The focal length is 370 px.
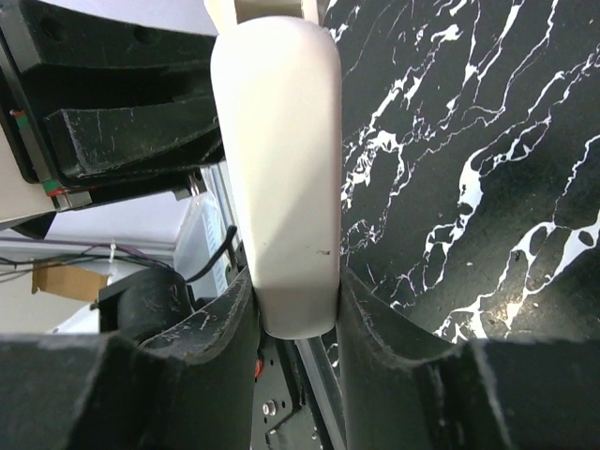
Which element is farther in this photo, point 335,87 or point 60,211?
point 60,211

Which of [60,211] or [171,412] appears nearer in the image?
[171,412]

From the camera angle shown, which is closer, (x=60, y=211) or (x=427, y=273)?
(x=60, y=211)

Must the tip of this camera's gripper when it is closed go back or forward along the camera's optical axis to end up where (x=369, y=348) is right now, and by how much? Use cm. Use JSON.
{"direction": "back", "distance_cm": 6.6}

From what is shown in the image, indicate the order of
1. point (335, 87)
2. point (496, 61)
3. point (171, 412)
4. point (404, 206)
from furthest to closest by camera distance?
point (404, 206)
point (496, 61)
point (335, 87)
point (171, 412)

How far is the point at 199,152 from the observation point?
0.580ft

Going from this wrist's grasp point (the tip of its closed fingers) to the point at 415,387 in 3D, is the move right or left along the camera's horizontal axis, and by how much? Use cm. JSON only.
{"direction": "right", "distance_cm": 1.8}

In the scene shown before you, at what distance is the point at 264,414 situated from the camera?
1.181ft

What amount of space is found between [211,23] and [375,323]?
0.467 m

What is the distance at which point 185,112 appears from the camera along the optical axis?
151mm

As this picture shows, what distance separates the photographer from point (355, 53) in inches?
12.24

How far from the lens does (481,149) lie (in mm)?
207

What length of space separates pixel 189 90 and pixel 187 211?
20.52 inches

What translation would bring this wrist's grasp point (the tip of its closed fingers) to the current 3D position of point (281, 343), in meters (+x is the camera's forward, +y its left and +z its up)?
(0.206, 0.020, -0.092)

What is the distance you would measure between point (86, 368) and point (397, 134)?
0.846 ft

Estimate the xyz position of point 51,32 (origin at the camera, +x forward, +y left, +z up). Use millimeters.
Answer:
(120, 84, 65)

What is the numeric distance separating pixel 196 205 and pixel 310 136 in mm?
570

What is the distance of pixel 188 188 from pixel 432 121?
15.9cm

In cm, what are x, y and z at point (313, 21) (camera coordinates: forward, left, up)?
(7.8, -0.2, 4.5)

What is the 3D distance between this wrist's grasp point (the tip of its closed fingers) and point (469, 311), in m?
0.113

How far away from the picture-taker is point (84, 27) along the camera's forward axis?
128 millimetres

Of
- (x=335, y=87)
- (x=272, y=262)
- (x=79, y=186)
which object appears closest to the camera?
(x=335, y=87)

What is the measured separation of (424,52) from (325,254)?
20.9cm

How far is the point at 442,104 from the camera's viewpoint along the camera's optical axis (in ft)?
0.765

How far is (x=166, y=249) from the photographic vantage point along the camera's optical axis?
70.0cm

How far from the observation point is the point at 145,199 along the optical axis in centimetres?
62.3

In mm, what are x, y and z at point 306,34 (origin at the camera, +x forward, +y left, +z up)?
(70, 0, 37)
